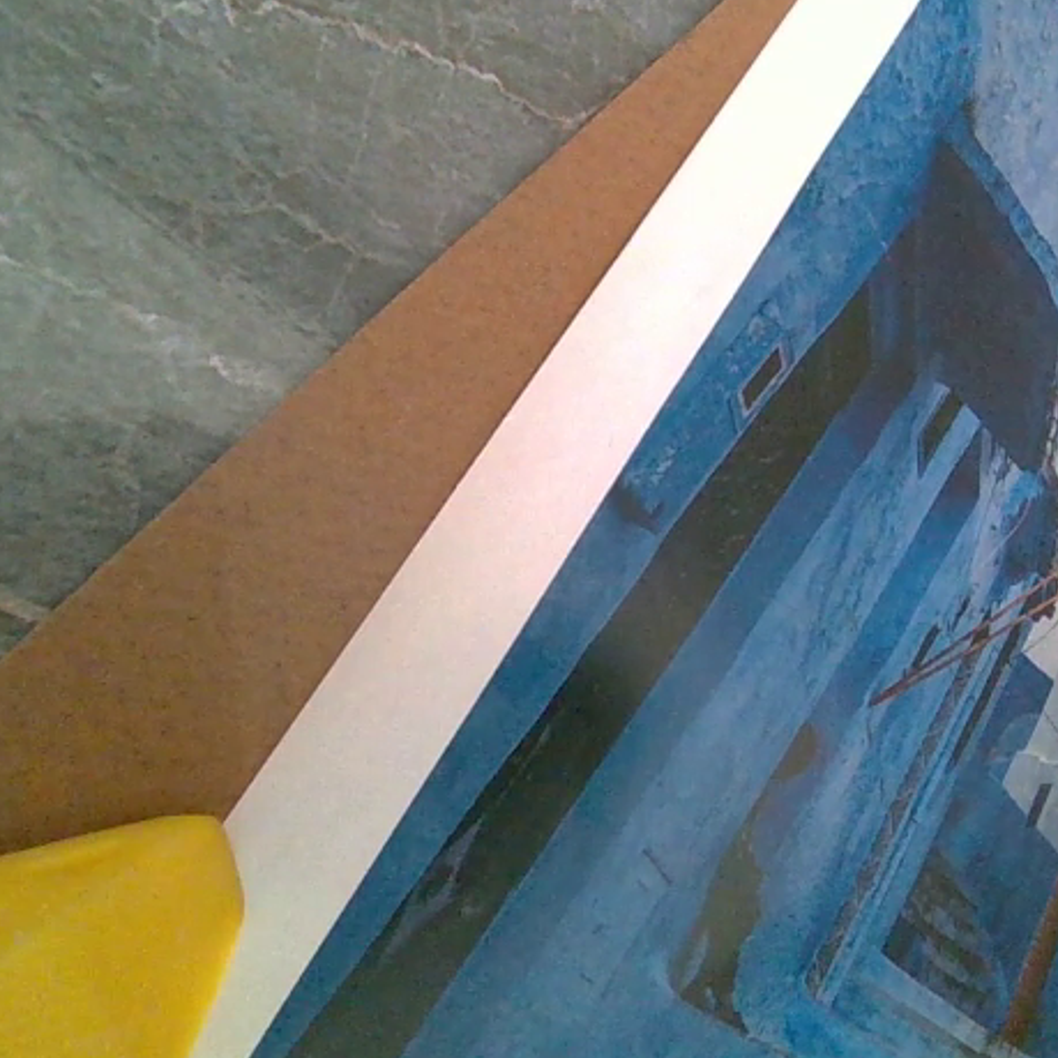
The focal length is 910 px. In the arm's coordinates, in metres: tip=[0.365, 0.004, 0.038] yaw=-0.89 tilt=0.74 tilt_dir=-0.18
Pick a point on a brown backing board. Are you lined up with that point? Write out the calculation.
Brown backing board: pixel (141, 706)
Where the gripper would land, going straight down: (563, 797)
Gap right in the picture ≈ -0.047 m
Gap up in the picture ≈ 0.017 m
Picture right, in the arm's axes = (cos(yaw), sin(yaw)) = (cos(-0.89), sin(-0.89)) = (0.629, -0.777)
Picture up, in the arm's axes = (-sin(yaw), cos(yaw)) = (0.777, 0.629)
Move = gap right × picture right + gap up × picture up = -0.047 × (0.629, -0.777) + 0.017 × (0.777, 0.629) = (-0.016, 0.047) m
Goal = tip + move = (0.365, 0.004) + (-0.016, 0.047) = (0.349, 0.051) m
Length of the move = √((-0.016)² + 0.047²) = 0.050 m
Lined up (within 0.02 m)? 0.050 ≥ 0.02, so no
